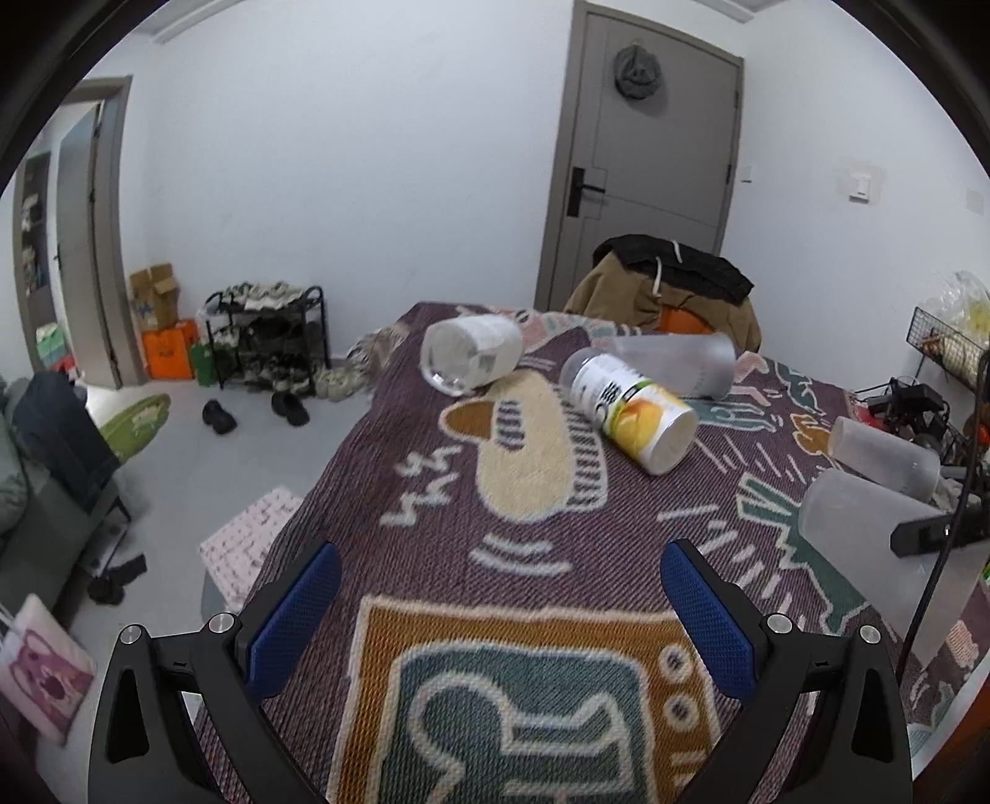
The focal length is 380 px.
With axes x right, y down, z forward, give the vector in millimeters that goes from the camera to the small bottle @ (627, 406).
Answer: (103, -19, 292)
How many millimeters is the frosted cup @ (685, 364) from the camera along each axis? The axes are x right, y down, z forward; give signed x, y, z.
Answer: (218, -76, 400)
